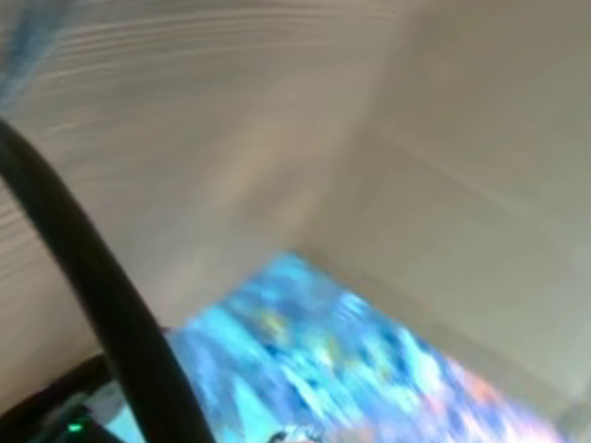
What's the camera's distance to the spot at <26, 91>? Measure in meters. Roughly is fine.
0.29 m
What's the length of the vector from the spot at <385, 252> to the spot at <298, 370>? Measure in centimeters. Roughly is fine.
25 cm
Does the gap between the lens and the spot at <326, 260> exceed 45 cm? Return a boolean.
true
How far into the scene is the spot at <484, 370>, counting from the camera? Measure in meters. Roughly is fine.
0.95 m
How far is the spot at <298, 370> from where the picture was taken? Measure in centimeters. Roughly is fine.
107 cm
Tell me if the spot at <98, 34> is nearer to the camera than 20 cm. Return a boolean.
false
